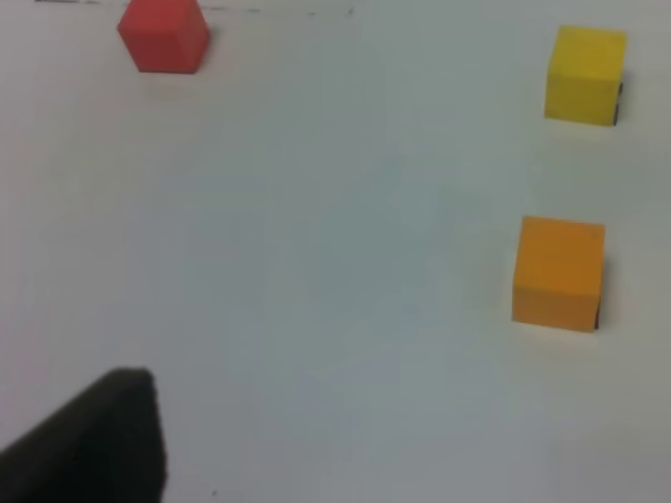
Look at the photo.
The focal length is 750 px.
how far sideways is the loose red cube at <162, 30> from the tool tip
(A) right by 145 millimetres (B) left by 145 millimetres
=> B
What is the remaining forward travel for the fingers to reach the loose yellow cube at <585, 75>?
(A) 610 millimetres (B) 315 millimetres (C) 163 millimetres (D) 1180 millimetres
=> B
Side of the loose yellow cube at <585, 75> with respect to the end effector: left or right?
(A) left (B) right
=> B
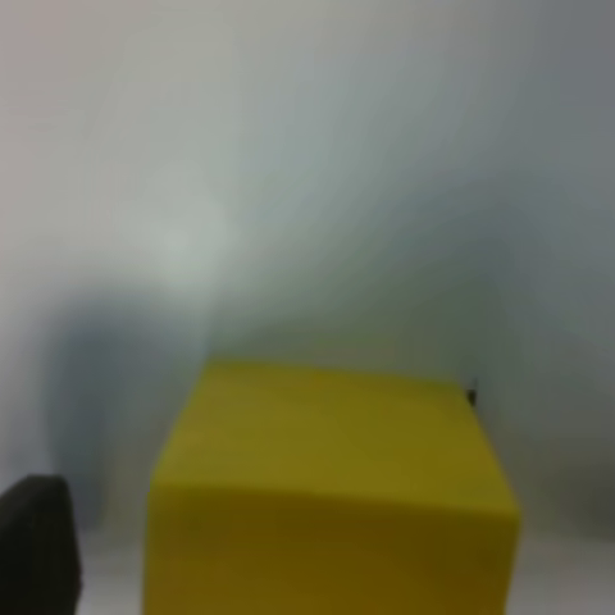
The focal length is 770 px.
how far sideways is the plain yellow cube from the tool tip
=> left by 3 millimetres
